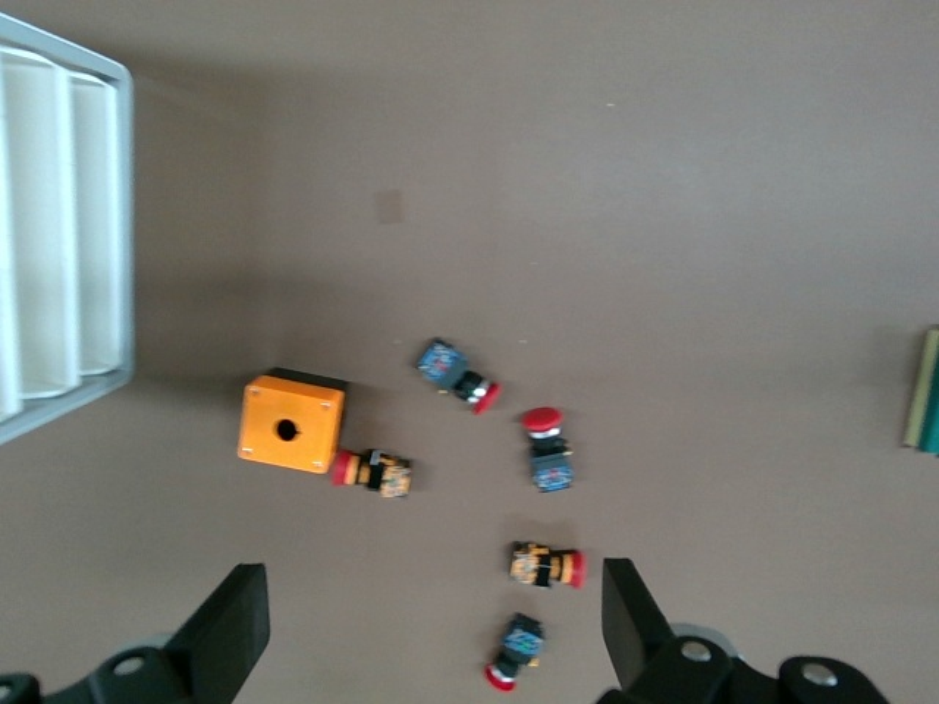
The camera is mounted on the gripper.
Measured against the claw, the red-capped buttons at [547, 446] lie right.
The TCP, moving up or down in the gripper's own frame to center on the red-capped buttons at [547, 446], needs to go 5.8 cm down.
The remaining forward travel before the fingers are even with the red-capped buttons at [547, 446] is 38.8 cm.
